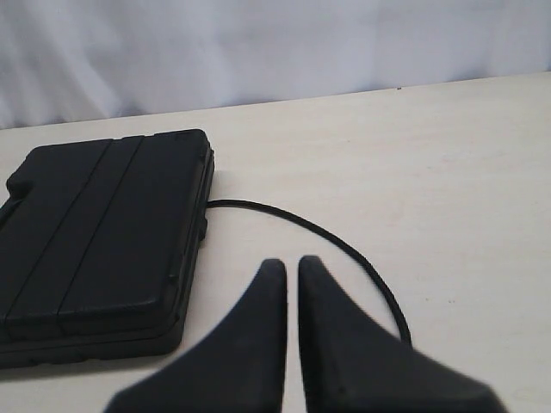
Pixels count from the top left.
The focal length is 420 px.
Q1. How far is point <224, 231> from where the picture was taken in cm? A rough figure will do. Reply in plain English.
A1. Its depth is about 44 centimetres.

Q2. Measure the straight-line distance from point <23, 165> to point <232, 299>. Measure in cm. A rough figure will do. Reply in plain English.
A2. 30 centimetres or so.

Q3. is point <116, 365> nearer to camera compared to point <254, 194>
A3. Yes

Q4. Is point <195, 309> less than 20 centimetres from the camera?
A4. No

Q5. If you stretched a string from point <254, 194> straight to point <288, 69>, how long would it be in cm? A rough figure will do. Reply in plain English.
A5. ~29 centimetres

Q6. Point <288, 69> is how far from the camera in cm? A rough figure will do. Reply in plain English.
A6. Roughly 69 centimetres from the viewpoint.

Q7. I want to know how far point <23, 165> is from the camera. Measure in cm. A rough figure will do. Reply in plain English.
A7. I'd estimate 48 centimetres.

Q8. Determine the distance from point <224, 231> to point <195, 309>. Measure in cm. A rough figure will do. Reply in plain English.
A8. 10 centimetres

